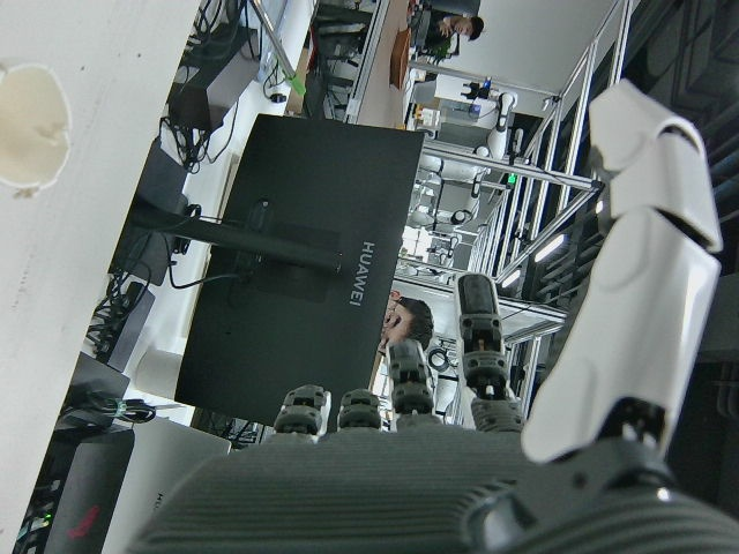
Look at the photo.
Between the spot at pixel (170,440) and the spot at pixel (493,500), which is at greater depth?
Answer:
the spot at pixel (170,440)
Does the spot at pixel (400,525) appear closer to the camera than the white cup at (31,126) in this picture? Yes or no?
Answer:
yes
Is the spot at pixel (308,163) less than 70 centimetres from the camera? Yes or no?
Answer:
no
Which one's nearer, the spot at pixel (162,163) or the spot at pixel (297,450)?
Answer:
the spot at pixel (297,450)
